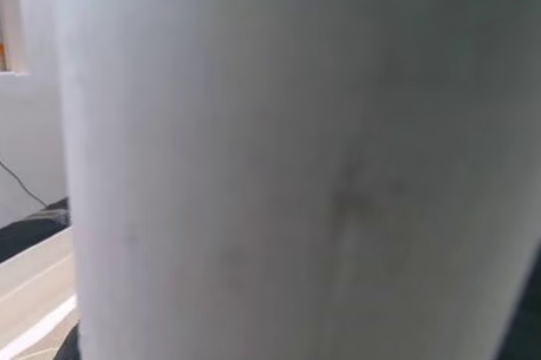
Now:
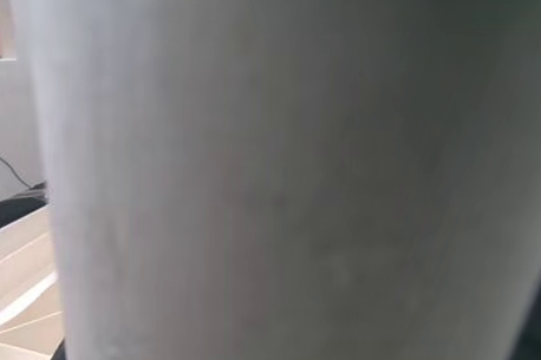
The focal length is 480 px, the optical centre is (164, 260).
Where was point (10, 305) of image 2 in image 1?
[30, 327]
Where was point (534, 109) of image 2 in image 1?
out of view
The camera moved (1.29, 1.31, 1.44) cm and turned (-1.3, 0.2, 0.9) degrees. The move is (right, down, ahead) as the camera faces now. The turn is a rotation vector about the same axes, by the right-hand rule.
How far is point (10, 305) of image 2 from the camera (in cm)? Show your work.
Match in image 1: (30, 327)
Lens distortion: small
Without the rotation = (30, 327) rotated by (1.3, -0.2, -0.9) degrees = (30, 318)
Parallax in x = 30 - 10 = 20 px
Pixels from centre = 30 - 164 = -134 px
Depth = (focal length × move right - pixels from centre × move ahead) / parallax = (480 × 1.29 - (-134) × 1.44) / 20 = (619.2 - (-192.96)) / 20 = 812.16 / 20 = 40.6 cm
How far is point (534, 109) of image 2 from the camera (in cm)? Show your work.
Match in image 1: out of view, so can't triangulate
Depth ≈ 4.1 cm
